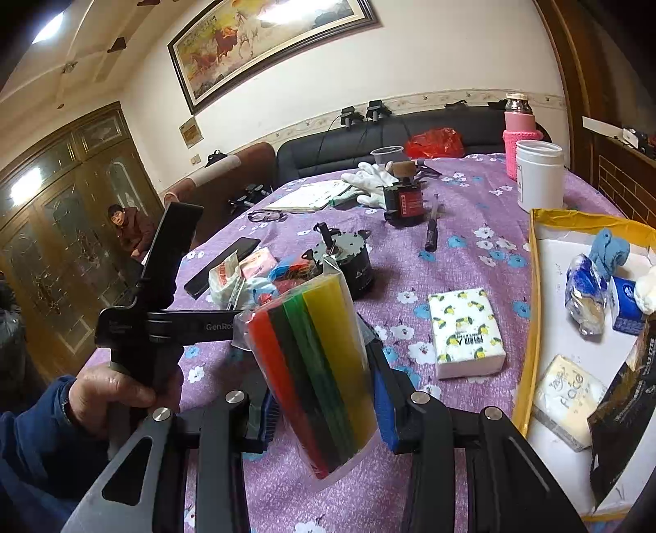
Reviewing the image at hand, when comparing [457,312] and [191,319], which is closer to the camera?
[191,319]

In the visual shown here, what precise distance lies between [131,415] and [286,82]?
2.078 metres

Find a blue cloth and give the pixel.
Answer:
(608, 245)

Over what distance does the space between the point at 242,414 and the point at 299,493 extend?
0.109m

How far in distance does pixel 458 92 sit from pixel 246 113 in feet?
5.433

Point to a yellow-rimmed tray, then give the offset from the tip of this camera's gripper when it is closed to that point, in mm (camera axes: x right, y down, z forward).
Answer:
(537, 287), offset (177, -33, 24)

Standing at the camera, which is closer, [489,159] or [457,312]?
[457,312]

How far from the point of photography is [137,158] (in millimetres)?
2362

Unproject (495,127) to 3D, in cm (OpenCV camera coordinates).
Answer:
(97.9, -88.9, 97.6)

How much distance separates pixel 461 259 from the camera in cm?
25.3

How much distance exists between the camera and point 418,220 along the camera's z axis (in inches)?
13.65

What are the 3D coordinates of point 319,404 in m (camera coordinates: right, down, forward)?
(-0.002, 0.046, 0.088)

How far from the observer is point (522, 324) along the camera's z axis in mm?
167

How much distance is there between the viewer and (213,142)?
6.591 feet

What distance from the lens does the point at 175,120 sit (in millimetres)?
1932

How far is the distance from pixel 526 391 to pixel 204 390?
280mm

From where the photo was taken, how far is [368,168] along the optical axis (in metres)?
0.468

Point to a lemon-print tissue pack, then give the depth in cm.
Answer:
[468,332], 16.2 cm

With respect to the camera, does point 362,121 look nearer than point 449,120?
No

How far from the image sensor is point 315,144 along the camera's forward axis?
1520 mm
